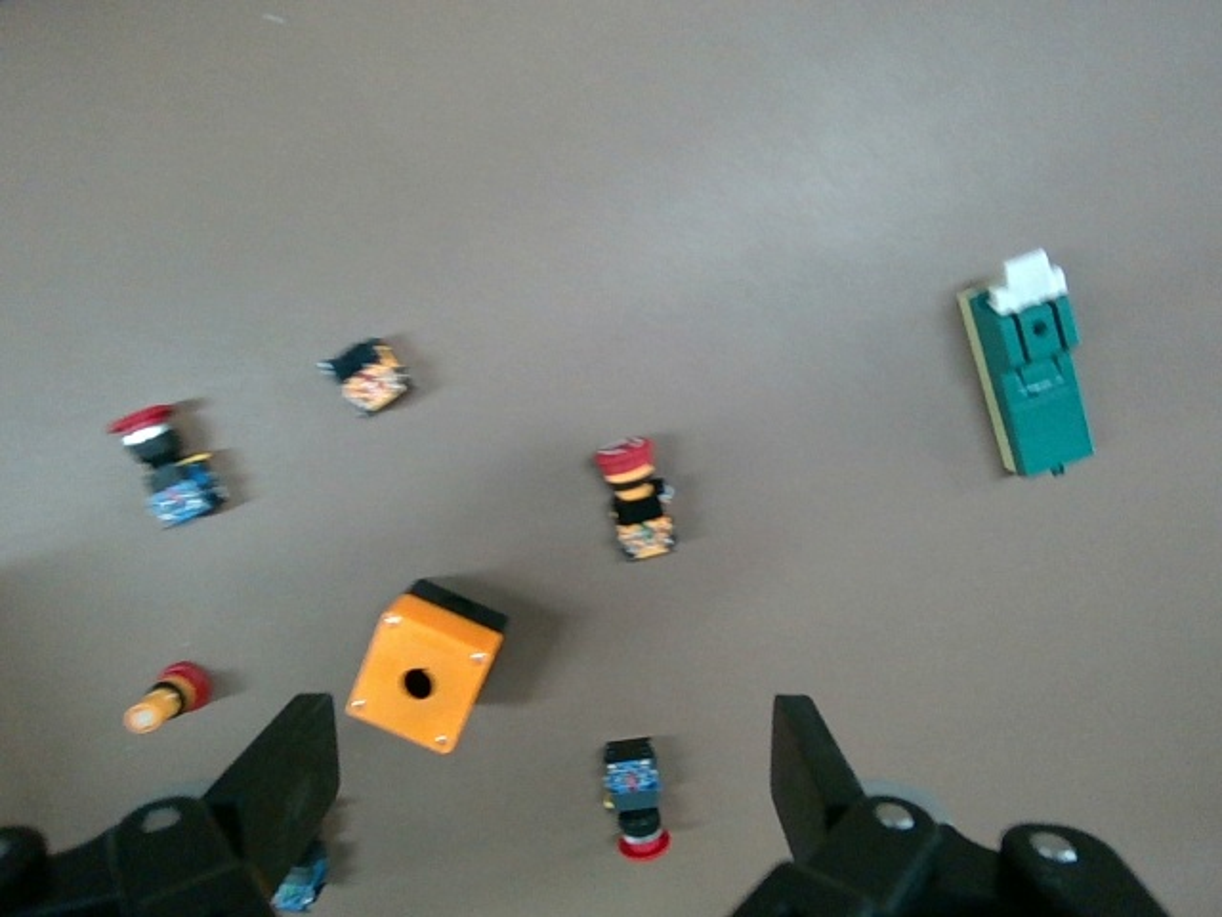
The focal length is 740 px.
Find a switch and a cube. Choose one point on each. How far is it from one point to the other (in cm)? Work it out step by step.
Switch: pixel (1032, 373), depth ≈ 44.1 cm
Cube: pixel (424, 667), depth ≈ 46.3 cm
Gap across the image ≈ 41.2 cm
Depth gap = 46.3 − 44.1 = 2.2 cm
Straight-line distance = √(gap across the image² + depth gap²) = √(41.2² + 2.2²) = 41.3 cm
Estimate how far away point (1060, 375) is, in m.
0.440
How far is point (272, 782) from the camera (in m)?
0.121
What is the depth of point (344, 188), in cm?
47.2
